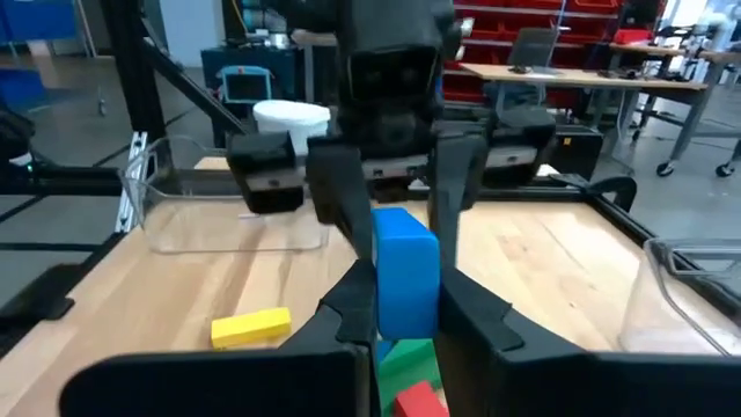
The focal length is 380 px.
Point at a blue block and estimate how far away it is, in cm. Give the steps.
Position in the image: (408, 248)
Edge pixels: (378, 274), (439, 271)
Span in the image = √((439 − 378)² + (274 − 271)²) = 61 px
Actual span ≈ 1.5 cm
Distance = focal length × actual span ÷ span in the image = 380 × 1.5 ÷ 61 = 9.3 cm
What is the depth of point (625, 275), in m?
0.477
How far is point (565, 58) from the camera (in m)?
4.042
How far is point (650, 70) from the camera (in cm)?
341.3
